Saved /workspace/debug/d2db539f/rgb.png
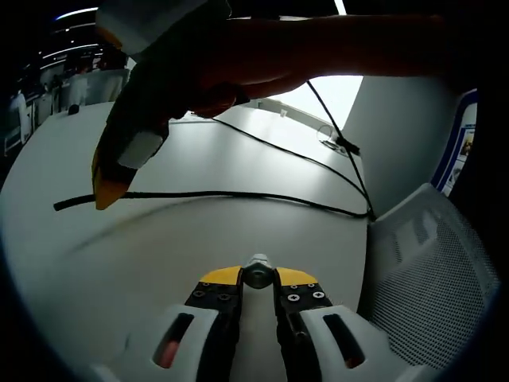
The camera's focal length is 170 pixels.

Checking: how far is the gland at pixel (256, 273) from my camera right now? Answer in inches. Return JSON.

{"value_in": 4.4}

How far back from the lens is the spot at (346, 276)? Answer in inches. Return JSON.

{"value_in": 6.7}

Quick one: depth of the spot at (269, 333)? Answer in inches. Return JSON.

{"value_in": 3.9}

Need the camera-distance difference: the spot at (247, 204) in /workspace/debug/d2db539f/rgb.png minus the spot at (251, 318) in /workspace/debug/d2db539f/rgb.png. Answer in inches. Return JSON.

{"value_in": 4.9}

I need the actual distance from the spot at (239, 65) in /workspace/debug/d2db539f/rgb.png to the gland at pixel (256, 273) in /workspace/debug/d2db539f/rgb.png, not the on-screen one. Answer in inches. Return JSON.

{"value_in": 5.2}

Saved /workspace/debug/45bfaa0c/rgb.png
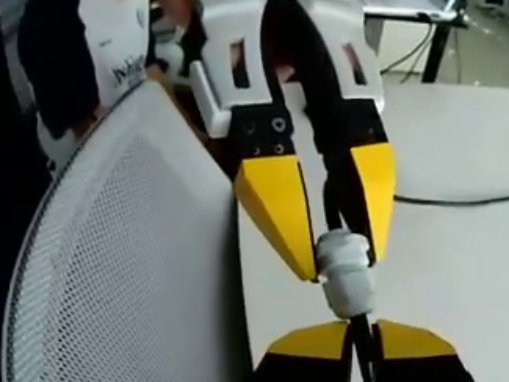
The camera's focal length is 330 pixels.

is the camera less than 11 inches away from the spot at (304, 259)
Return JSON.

{"value": true}

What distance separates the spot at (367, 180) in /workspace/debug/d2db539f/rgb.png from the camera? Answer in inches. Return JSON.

{"value_in": 80.5}

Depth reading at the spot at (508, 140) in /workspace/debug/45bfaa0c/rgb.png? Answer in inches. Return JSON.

{"value_in": 16.5}

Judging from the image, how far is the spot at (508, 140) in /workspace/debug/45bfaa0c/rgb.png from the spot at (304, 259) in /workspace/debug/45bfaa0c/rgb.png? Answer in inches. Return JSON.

{"value_in": 19.7}

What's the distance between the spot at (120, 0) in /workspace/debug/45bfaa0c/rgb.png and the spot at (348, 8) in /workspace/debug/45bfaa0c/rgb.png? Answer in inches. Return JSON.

{"value_in": 23.7}

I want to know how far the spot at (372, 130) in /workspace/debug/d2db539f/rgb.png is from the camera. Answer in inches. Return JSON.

{"value_in": 70.1}

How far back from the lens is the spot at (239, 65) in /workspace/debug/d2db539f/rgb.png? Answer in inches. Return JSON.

{"value_in": 2.8}

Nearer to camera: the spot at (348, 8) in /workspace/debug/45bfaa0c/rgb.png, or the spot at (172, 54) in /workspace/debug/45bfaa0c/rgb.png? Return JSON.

{"value": "spot at (348, 8) in /workspace/debug/45bfaa0c/rgb.png"}

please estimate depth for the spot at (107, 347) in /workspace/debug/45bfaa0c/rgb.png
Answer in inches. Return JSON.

{"value_in": 7.8}

